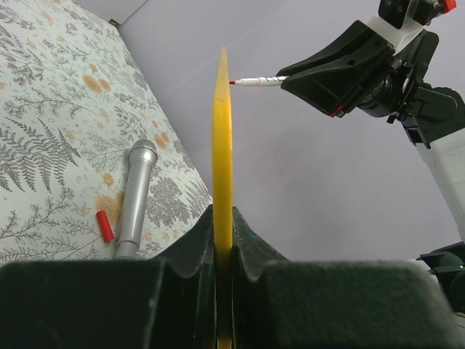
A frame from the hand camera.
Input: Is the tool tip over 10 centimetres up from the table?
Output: yes
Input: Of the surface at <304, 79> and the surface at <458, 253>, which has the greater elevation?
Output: The surface at <458, 253> is higher.
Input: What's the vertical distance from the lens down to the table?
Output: It's 27.1 centimetres up.
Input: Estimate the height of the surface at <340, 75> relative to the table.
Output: Its height is 34.3 centimetres.
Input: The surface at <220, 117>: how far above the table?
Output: It's 25.4 centimetres up.
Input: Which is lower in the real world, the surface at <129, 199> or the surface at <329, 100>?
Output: The surface at <129, 199> is lower.
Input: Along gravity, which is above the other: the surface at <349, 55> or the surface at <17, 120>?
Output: The surface at <349, 55> is higher.
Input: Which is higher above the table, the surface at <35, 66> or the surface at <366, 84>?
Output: It's the surface at <366, 84>.
